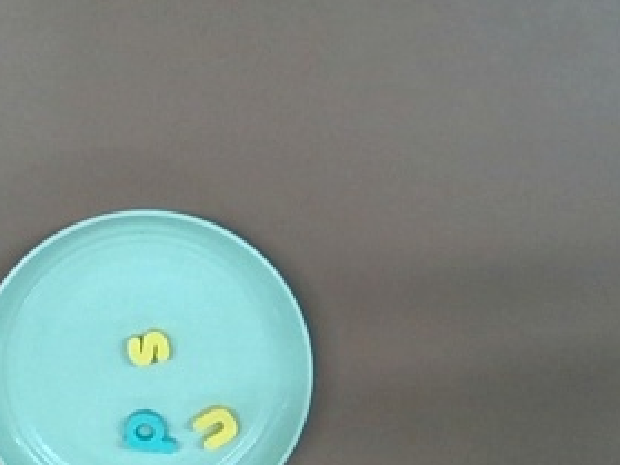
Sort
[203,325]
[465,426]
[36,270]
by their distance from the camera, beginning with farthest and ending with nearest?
1. [465,426]
2. [203,325]
3. [36,270]

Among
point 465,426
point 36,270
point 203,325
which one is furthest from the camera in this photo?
point 465,426

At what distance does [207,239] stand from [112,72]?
0.365 feet

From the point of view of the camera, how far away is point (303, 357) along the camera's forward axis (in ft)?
1.68

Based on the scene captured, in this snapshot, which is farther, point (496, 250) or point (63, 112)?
point (496, 250)

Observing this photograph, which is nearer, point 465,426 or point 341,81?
point 341,81

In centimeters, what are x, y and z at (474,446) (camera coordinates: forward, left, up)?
(56.0, -10.4, -13.7)

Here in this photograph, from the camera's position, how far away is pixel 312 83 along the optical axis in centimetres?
51.5

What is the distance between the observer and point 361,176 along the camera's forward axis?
52.6cm

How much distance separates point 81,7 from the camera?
0.49 meters

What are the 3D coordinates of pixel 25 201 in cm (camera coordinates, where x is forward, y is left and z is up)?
(49.3, 16.7, 1.8)

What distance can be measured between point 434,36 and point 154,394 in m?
0.27

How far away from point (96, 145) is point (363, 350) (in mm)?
205

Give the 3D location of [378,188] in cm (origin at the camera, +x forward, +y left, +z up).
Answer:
(52.9, -4.0, 2.6)

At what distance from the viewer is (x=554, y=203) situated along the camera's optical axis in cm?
55.0

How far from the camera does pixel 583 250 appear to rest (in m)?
0.56

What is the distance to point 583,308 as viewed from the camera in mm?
562

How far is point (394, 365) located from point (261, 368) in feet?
0.28

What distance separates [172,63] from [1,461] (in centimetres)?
25.3

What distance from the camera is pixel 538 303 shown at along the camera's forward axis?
0.56 metres

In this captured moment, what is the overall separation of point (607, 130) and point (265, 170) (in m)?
0.21

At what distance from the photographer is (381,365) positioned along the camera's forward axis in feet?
1.78

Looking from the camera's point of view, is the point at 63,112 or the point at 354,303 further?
the point at 354,303
